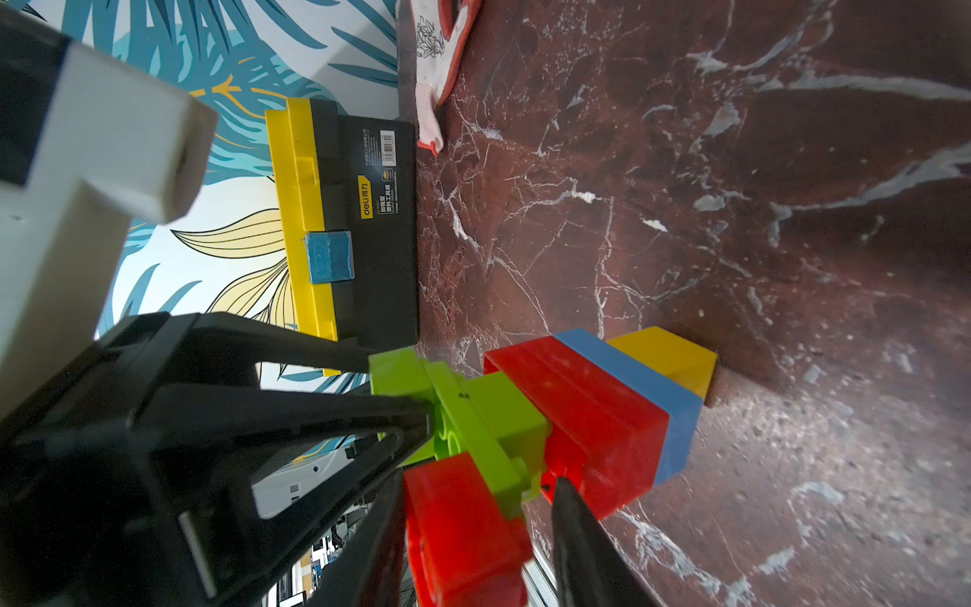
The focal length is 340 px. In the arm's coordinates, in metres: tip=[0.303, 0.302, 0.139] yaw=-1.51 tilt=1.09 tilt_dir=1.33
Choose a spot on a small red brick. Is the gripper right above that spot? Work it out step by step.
Small red brick: pixel (462, 525)
Spot straight below the gripper: (561, 458)
Gap right in the image ≈ 0.012 m (measured parallel to the ground, though from here the point appears left of the landing spot)
Gap up in the image ≈ 0.004 m
Image right, in the arm's axes = (cos(yaw), sin(yaw)) = (cos(-1.51), sin(-1.51)) = (0.061, -0.998)
Image up, in the arm's axes = (-sin(yaw), cos(yaw)) = (0.998, 0.061)
Move = gap right * image right + gap up * image up = 0.012 * (0.061, -0.998) + 0.004 * (0.998, 0.061) = (0.005, -0.012) m
Target = tip + move = (0.303, 0.302) + (0.005, -0.012) = (0.308, 0.290) m
Distance to move = sqrt(0.005^2 + (-0.012)^2) = 0.013 m
Lined up (within 0.02 m)? 0.013 < 0.02, so yes
